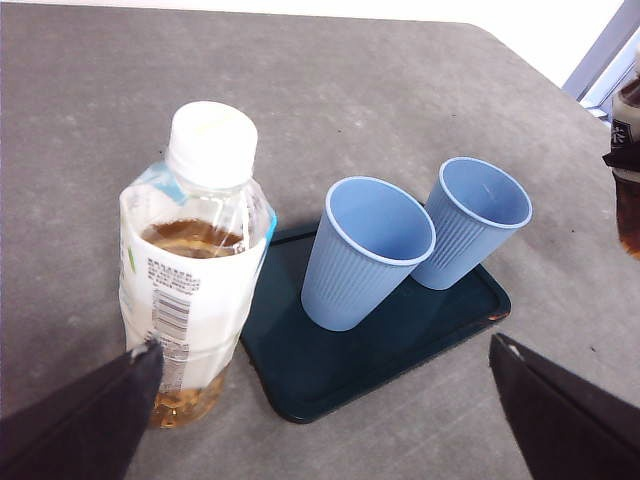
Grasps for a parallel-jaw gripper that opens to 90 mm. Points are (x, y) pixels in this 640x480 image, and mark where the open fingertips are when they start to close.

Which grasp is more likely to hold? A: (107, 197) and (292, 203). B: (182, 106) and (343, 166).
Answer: A

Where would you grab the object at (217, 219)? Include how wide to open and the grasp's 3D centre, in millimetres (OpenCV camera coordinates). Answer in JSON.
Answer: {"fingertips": [[86, 187], [303, 205]], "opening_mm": 81, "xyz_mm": [-48, -17, 177]}

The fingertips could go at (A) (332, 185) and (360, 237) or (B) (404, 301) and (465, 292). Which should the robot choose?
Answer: A

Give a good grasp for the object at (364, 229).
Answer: [[304, 251], [423, 287]]

